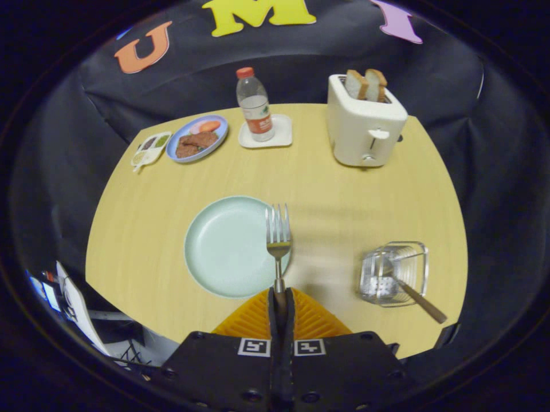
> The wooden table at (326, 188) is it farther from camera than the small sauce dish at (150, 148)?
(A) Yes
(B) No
(B)
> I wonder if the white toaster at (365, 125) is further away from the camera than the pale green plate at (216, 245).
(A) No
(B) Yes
(A)
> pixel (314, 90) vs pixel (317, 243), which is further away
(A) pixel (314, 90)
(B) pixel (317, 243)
(A)
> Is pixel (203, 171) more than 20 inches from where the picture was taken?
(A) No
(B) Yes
(A)
